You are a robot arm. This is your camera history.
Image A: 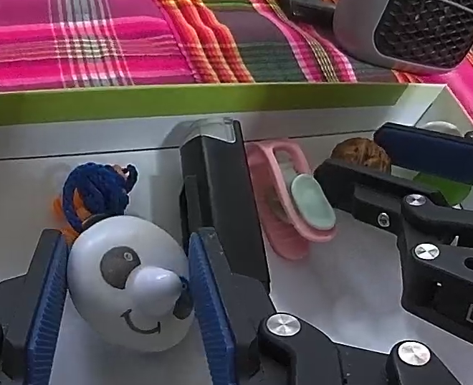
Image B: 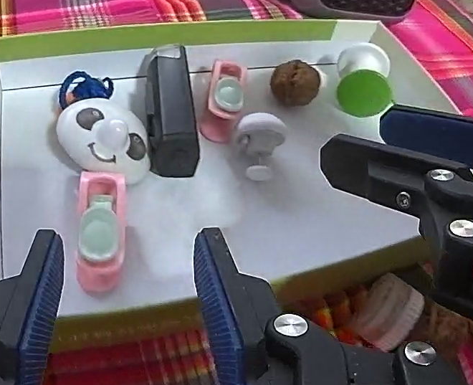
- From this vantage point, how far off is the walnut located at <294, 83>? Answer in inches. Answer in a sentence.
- The camera sees the walnut located at <294, 83> at a depth of 8.9 inches.
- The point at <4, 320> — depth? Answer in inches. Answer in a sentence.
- The z-distance from the camera to the point at <4, 320> is 3.0 inches.
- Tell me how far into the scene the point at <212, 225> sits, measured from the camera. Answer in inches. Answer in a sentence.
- The distance from the camera to the point at <212, 225> is 7.4 inches.
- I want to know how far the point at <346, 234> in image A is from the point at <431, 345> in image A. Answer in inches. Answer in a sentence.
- Measured point to point, the point at <346, 234> in image A and the point at <431, 345> in image A are 2.5 inches apart.
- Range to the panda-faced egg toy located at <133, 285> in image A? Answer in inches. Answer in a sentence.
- The photo places the panda-faced egg toy located at <133, 285> in image A at a depth of 4.3 inches.
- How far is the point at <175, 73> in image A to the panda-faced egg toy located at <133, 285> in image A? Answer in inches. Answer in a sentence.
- A string stretched from the point at <175, 73> in image A to the panda-faced egg toy located at <133, 285> in image A would measure 4.8 inches.
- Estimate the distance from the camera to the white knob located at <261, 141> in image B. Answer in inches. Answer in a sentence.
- The camera sees the white knob located at <261, 141> in image B at a depth of 8.0 inches.
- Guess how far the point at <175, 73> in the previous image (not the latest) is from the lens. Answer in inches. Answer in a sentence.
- Seen from the camera, the point at <175, 73> in the previous image (not the latest) lies at a depth of 8.0 inches.
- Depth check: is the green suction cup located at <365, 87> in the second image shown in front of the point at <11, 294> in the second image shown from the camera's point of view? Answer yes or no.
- no
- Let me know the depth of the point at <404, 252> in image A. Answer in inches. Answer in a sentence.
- The distance from the camera to the point at <404, 252> in image A comes out to 4.8 inches.
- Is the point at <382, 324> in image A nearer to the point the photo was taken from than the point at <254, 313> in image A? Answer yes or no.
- no
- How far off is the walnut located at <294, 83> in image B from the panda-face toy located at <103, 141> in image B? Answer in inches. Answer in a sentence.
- The straight-line distance between the panda-face toy located at <103, 141> in image B and the walnut located at <294, 83> in image B is 4.2 inches.
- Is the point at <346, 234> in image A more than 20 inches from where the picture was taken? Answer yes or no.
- no
